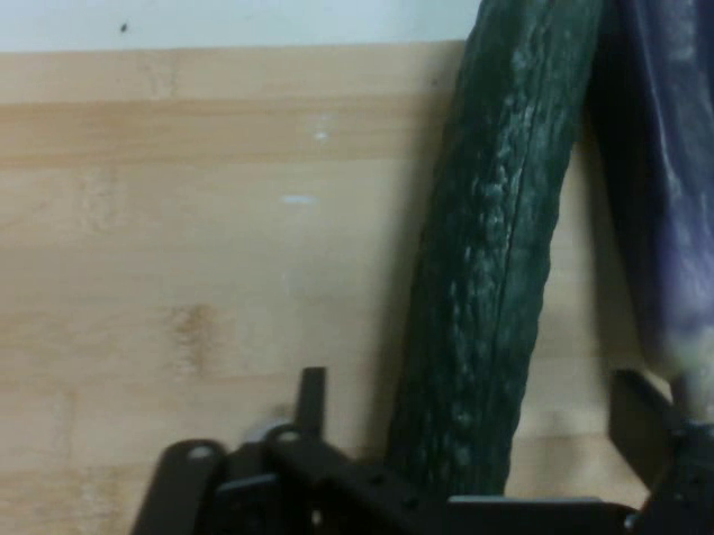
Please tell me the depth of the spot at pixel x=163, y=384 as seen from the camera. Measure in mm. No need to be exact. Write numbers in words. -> one hundred ninety-four millimetres
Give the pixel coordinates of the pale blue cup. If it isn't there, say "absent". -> absent
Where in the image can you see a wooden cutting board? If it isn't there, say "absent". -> x=189, y=244
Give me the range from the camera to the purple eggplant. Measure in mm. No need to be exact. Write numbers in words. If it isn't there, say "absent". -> one hundred eighty-seven millimetres
